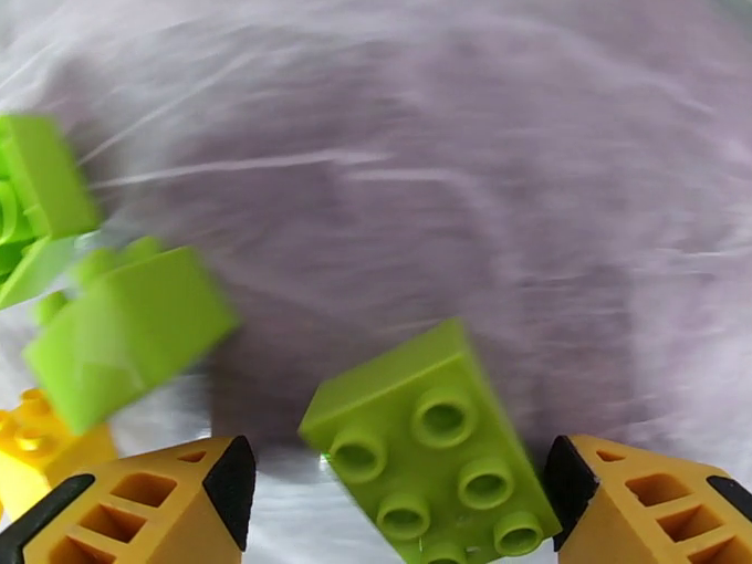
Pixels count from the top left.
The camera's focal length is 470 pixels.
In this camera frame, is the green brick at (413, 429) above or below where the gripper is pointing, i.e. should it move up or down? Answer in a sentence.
To point right at the green brick at (413, 429), the image-frame shift for the gripper is up.
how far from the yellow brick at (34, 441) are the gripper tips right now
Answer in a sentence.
The gap between the jaw tips and the yellow brick at (34, 441) is about 9 cm.
